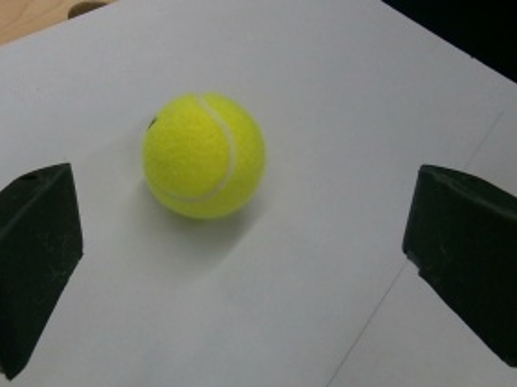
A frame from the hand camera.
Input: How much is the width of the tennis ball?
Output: 0.061 m
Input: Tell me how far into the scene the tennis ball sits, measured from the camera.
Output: 0.186 m
